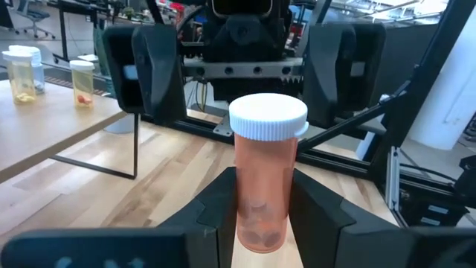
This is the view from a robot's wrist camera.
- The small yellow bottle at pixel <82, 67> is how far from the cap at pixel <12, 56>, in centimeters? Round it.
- Straight line: 7 centimeters.
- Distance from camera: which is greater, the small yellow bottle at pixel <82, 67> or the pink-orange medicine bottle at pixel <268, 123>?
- Probably the small yellow bottle.
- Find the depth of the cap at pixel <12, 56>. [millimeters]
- It's about 287 millimeters away.
